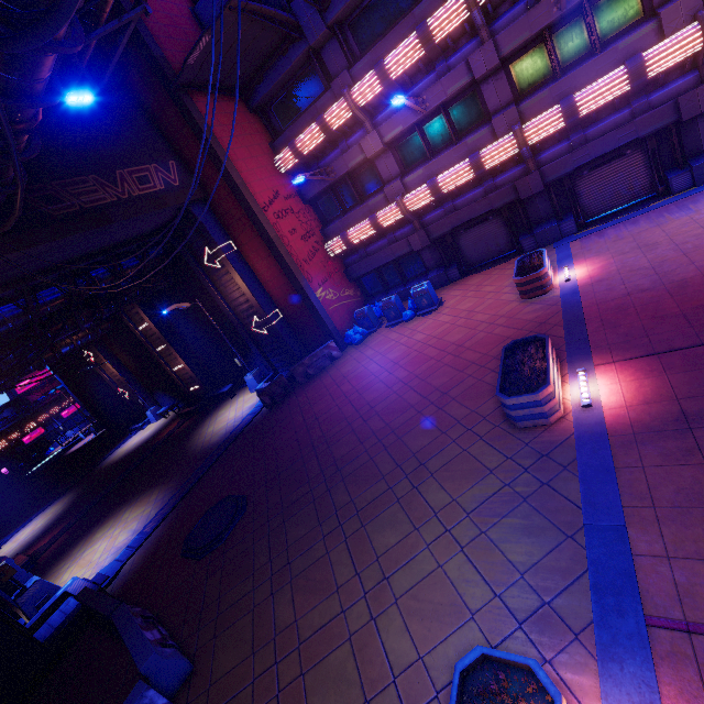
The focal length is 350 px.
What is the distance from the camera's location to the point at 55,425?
4888 cm

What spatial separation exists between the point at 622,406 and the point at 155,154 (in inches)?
706

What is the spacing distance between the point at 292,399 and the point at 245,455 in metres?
3.28

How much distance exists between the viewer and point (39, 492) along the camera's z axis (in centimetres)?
2862

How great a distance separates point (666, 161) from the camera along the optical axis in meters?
12.6

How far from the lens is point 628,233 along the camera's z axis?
11938 millimetres

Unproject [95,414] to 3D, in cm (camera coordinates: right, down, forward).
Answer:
(-2600, 629, 3562)

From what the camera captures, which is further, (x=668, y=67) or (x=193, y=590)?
(x=668, y=67)

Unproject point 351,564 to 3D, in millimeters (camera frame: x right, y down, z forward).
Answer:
(-10, 3992, 6602)

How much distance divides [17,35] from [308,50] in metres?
12.8

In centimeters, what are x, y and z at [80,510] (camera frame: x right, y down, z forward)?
(-1415, 830, 1838)

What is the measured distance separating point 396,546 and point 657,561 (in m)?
3.74

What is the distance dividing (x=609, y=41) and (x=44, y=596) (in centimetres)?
2551

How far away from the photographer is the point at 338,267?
1930 centimetres

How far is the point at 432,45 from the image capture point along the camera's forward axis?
12.6m

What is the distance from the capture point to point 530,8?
11.6 meters

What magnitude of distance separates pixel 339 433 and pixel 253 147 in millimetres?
13908

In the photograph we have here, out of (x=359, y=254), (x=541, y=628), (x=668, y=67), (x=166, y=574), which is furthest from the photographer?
(x=359, y=254)

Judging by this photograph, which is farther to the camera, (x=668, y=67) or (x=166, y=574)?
(x=668, y=67)

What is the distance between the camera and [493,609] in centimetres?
477

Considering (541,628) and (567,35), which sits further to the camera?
(567,35)

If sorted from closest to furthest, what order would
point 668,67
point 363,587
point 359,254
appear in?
point 363,587 < point 668,67 < point 359,254

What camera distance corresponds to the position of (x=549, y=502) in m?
5.61
